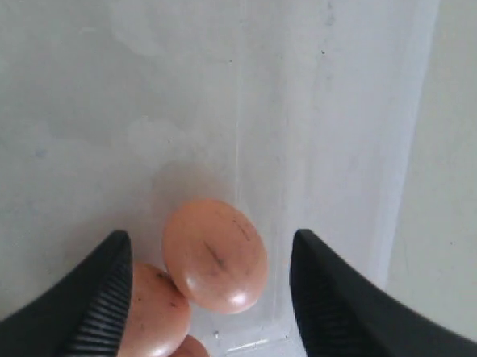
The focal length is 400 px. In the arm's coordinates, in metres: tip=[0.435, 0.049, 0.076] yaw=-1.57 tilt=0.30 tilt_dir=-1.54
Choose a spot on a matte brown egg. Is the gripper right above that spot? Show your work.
Matte brown egg: pixel (215, 255)
Where the gripper would land: (165, 164)
Gap right in the picture ≈ 0.012 m
Gap up in the picture ≈ -0.025 m
Picture right, in the arm's axes = (cos(yaw), sin(yaw)) = (cos(-1.57), sin(-1.57)) = (0.001, -1.000)
Picture up, in the arm's axes = (-sin(yaw), cos(yaw)) = (1.000, 0.001)
Move = gap right · picture right + gap up · picture up = 0.012 · (0.001, -1.000) + (-0.025) · (1.000, 0.001) = (-0.025, -0.012) m
Goal = tip + move = (0.435, 0.049) + (-0.025, -0.012) = (0.410, 0.037) m
Distance to move = √((-0.025)² + (-0.012)²) = 0.028 m
Lined up (within 0.02 m)? 0.028 ≥ 0.02, so no
